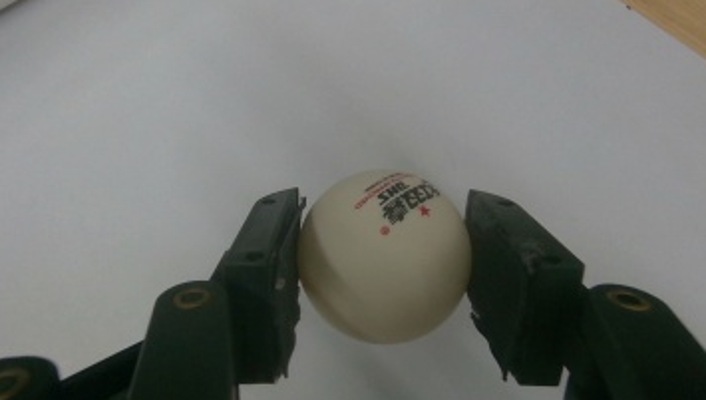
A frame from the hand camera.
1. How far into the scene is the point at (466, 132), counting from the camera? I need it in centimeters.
20.8 cm
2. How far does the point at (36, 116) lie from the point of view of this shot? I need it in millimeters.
191 mm
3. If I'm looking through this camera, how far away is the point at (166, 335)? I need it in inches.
2.3 in
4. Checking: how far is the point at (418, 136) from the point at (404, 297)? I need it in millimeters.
136 mm
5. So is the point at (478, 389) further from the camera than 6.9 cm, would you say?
yes
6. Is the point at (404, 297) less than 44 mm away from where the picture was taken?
no
